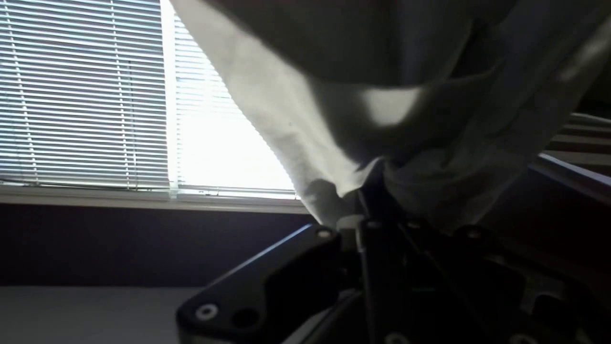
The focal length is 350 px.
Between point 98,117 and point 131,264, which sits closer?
point 98,117

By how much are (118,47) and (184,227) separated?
2.604 feet

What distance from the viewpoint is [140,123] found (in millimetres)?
1449

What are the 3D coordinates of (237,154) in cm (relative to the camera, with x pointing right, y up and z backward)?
(-31.1, 8.3, -154.5)

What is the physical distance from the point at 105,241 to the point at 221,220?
526 mm

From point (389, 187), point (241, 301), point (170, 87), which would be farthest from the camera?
point (170, 87)

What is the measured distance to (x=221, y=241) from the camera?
5.411 feet

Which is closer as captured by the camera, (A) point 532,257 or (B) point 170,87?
(A) point 532,257

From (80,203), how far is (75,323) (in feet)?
1.693

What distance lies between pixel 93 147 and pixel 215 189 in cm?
52.0

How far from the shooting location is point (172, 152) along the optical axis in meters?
1.495

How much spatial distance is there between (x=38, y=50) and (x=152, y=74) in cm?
41.0

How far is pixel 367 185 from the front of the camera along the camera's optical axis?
15.7cm

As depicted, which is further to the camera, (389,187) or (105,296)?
(105,296)

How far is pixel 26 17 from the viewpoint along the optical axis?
128.2 centimetres

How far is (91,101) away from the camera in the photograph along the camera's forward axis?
1400mm

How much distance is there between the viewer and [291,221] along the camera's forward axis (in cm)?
166.1

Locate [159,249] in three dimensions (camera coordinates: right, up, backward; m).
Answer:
(-0.692, -0.353, -1.627)

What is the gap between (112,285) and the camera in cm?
166.6

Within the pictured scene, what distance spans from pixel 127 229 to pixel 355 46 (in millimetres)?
1687

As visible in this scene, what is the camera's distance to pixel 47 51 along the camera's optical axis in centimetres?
132.5

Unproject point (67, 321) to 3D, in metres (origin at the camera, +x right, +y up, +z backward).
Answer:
(-1.033, -0.638, -1.505)

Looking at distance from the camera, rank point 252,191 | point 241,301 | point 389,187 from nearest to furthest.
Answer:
point 241,301
point 389,187
point 252,191
